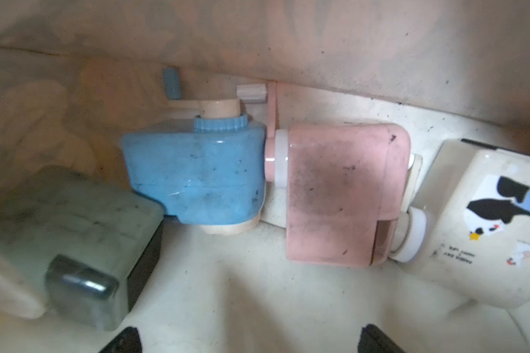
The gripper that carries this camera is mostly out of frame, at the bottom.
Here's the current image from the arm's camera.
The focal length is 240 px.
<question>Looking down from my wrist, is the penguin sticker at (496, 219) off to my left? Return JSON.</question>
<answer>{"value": false}</answer>
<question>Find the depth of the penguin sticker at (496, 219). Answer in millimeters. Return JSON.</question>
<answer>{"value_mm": 127}</answer>
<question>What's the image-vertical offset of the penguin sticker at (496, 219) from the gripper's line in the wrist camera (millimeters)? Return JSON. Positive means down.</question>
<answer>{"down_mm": -24}</answer>
